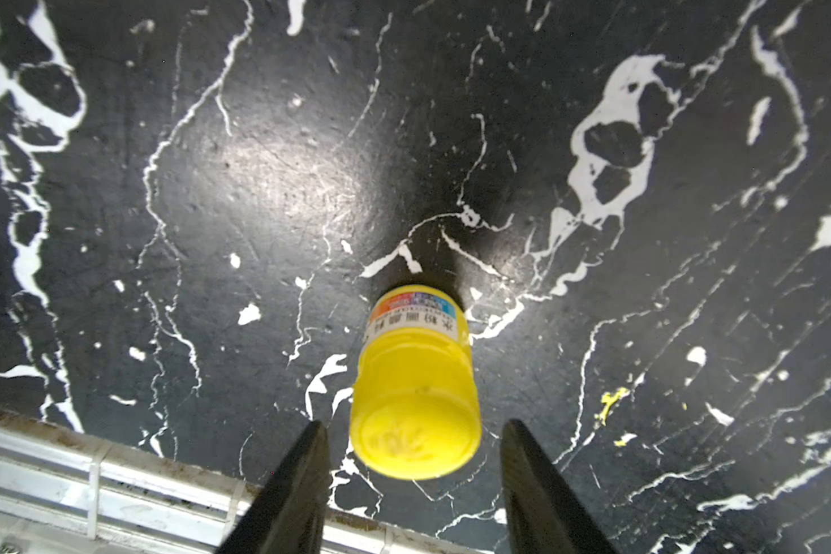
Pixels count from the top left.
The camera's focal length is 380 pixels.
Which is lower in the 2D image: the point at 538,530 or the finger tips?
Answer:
The point at 538,530.
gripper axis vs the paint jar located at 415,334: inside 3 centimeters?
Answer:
Yes.
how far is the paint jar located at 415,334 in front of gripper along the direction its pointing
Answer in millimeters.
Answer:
16 millimeters.
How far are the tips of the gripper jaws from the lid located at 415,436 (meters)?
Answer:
0.006 meters.
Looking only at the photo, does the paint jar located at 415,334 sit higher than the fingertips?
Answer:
Yes.
